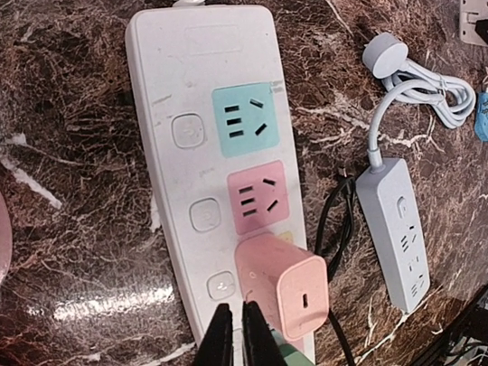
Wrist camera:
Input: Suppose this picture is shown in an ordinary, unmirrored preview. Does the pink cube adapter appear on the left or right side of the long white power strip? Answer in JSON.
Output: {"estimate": "right"}
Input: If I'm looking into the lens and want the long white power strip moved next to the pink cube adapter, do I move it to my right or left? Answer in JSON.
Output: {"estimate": "left"}
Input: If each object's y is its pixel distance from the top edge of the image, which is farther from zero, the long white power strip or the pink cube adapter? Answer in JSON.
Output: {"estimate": "the pink cube adapter"}
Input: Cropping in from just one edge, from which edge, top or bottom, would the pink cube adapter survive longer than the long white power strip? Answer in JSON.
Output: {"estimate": "top"}
